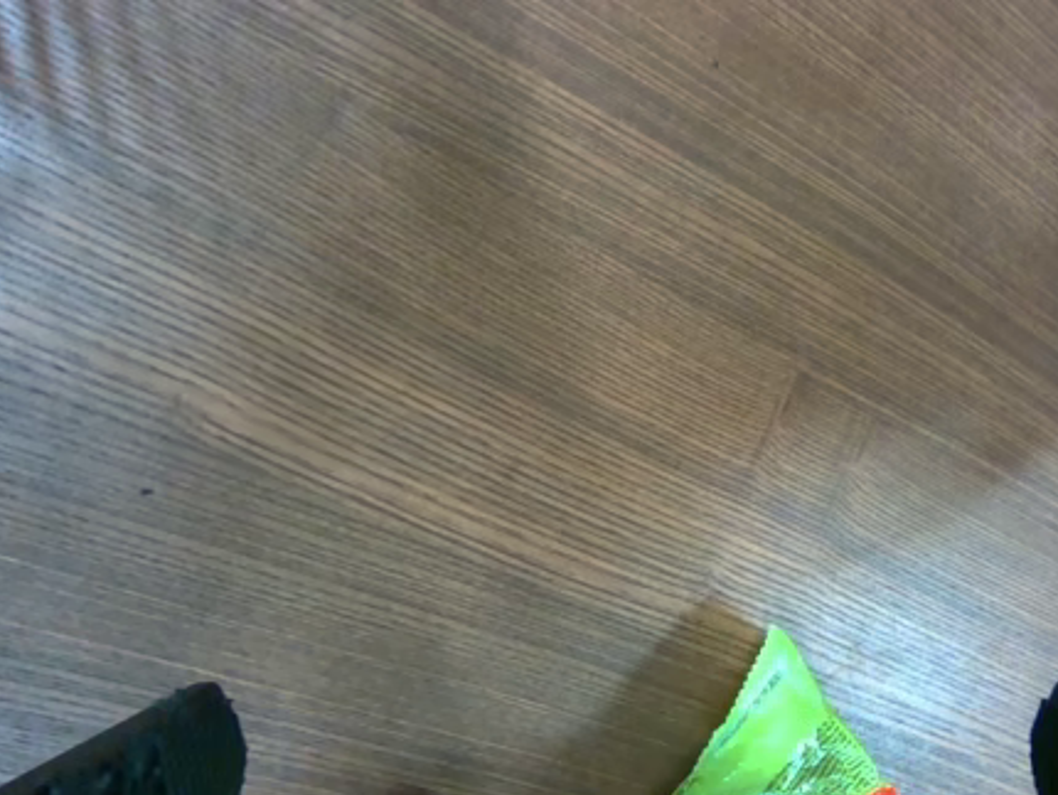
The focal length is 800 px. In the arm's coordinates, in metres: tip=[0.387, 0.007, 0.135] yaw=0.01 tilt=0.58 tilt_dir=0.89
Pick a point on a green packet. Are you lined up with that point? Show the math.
Green packet: pixel (783, 761)
Spot straight below the gripper: (441, 550)
Error right in the picture ≈ 0.108 m
Error up in the picture ≈ -0.074 m
Picture right, in the arm's axes = (cos(yaw), sin(yaw)) = (cos(0.01), sin(0.01)) = (1.000, 0.010)
Picture up, in the arm's axes = (-sin(yaw), cos(yaw)) = (-0.010, 1.000)
Move = error right × picture right + error up × picture up = 0.108 × (1.000, 0.010) + (-0.074) × (-0.010, 1.000) = (0.109, -0.073) m
Goal = tip + move = (0.387, 0.007) + (0.109, -0.073) = (0.496, -0.066) m
Distance to move = √(0.109² + (-0.073)²) = 0.131 m
Lined up (within 0.02 m)? 0.131 ≥ 0.02, so no
